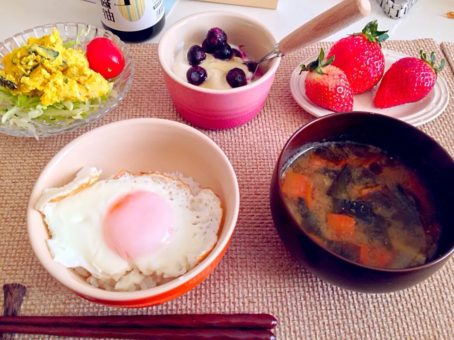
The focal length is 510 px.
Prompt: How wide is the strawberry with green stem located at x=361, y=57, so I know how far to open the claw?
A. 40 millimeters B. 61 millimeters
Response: A. 40 millimeters

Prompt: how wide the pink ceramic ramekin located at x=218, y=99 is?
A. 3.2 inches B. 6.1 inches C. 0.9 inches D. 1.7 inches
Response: A. 3.2 inches

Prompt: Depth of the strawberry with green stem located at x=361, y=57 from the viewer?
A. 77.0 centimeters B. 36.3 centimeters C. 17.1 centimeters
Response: B. 36.3 centimeters

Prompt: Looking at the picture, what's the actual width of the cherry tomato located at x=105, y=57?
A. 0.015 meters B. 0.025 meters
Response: B. 0.025 meters

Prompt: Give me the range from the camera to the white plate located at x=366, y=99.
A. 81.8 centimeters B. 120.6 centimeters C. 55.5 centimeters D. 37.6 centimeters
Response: D. 37.6 centimeters

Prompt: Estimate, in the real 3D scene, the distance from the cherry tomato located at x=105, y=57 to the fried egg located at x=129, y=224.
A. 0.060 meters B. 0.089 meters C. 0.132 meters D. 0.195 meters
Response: C. 0.132 meters

